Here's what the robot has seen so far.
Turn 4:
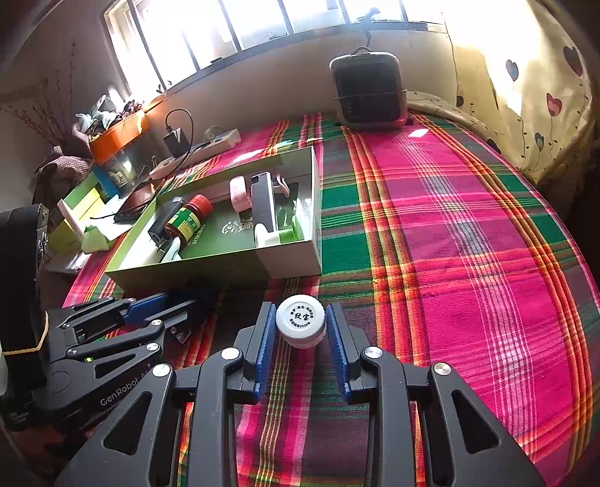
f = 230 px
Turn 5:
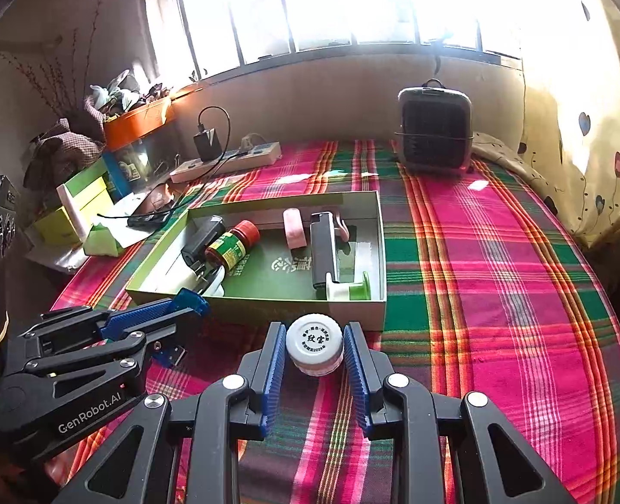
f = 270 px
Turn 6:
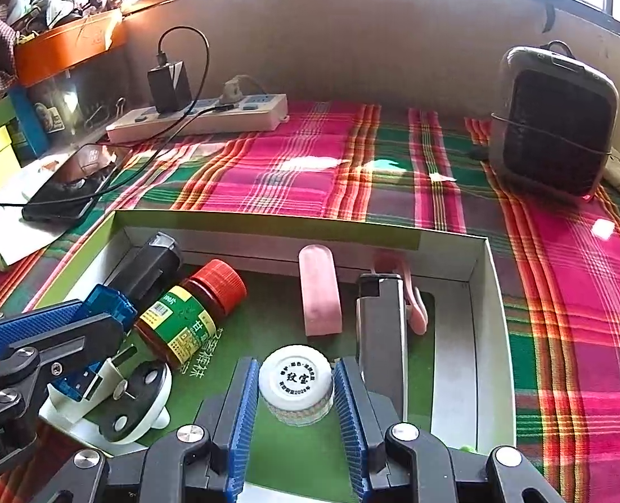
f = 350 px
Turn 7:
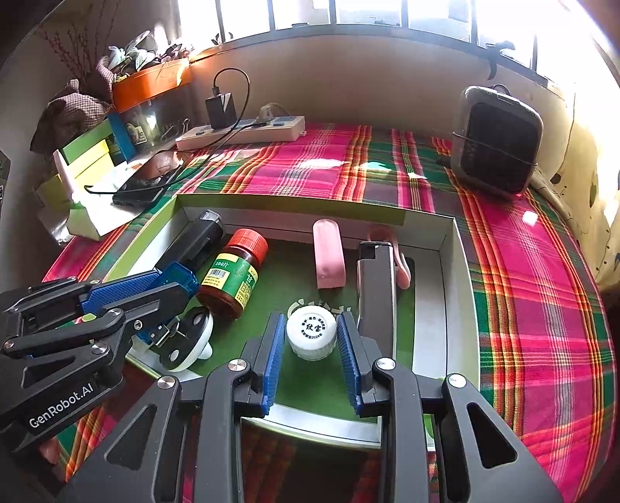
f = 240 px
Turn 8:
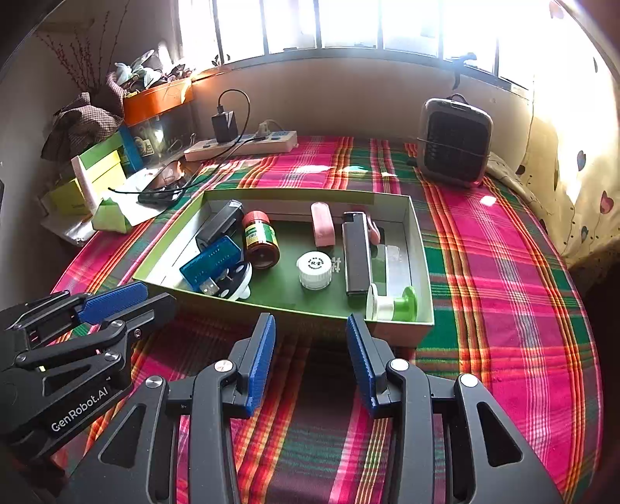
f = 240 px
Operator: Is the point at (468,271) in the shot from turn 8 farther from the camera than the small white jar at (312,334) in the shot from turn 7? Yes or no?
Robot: Yes.
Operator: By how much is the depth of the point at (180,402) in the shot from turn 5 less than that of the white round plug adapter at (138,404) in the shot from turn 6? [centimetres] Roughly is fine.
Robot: 5 centimetres.
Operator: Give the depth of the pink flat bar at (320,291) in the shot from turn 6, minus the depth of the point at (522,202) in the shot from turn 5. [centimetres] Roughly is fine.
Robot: -12 centimetres.
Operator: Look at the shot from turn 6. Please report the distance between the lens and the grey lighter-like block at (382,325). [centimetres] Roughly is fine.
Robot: 15 centimetres.
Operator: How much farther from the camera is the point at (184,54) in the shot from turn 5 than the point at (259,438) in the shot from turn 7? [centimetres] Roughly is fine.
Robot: 43 centimetres.
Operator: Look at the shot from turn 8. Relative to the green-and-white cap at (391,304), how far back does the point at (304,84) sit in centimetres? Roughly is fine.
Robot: 30 centimetres.
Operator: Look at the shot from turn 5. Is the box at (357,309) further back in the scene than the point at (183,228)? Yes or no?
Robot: No.
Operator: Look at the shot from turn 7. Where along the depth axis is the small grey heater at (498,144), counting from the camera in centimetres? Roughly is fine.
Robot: 19 centimetres.
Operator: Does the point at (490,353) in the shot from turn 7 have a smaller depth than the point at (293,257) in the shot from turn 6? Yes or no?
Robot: Yes.
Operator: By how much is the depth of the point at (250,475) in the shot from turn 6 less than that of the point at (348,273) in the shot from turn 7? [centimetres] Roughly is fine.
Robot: 4 centimetres.
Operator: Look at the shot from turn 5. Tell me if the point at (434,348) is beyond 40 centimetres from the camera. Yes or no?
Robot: No.
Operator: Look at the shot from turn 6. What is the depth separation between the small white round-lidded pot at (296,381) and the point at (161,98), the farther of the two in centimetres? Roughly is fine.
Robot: 29 centimetres.
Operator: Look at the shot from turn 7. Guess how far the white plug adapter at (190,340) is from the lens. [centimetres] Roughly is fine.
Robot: 11 centimetres.
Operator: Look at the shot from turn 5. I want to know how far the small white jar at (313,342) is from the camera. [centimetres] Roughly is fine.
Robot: 12 centimetres.
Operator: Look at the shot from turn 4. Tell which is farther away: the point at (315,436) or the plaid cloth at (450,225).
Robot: The plaid cloth at (450,225).
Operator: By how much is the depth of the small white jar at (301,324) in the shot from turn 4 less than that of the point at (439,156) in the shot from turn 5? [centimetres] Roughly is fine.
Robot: 22 centimetres.
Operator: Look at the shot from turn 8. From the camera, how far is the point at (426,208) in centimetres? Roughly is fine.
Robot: 27 centimetres.
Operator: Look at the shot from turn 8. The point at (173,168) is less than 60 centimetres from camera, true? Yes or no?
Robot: Yes.
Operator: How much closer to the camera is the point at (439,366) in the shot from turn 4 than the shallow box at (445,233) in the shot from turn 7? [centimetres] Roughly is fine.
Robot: 9 centimetres.
